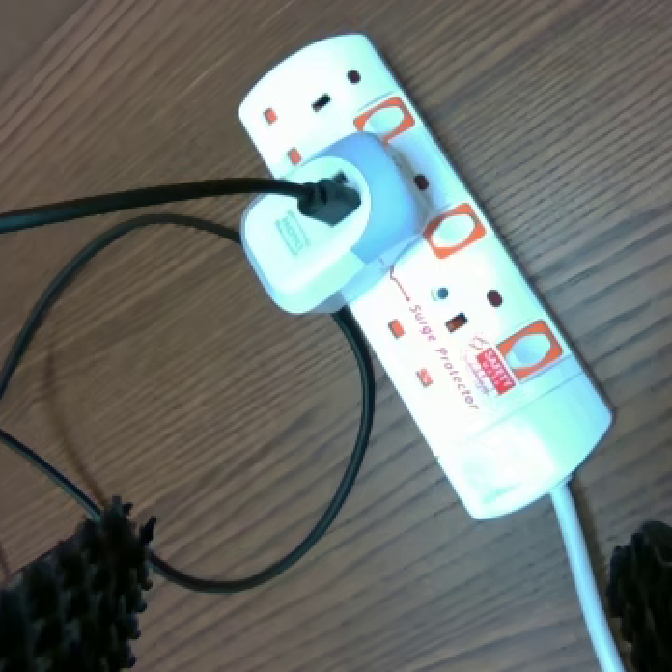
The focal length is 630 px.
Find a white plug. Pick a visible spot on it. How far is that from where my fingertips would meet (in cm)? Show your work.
Where the fingertips would meet: pixel (396, 551), depth ≈ 9.5 cm
White plug: pixel (319, 259), depth ≈ 23.1 cm
Ahead = object depth - fingertip depth = 23.1 - 9.5 = 13.6 cm
Right of the fingertips ≈ -2.8 cm
Down from the fingertips ≈ -5.8 cm
Total distance = √(ahead² + right² + down²) = √(13.6² + (-2.8)² + (-5.8)²) = 15.0 cm
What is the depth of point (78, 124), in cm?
34.5
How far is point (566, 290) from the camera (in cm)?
25.5
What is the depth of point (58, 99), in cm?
35.0
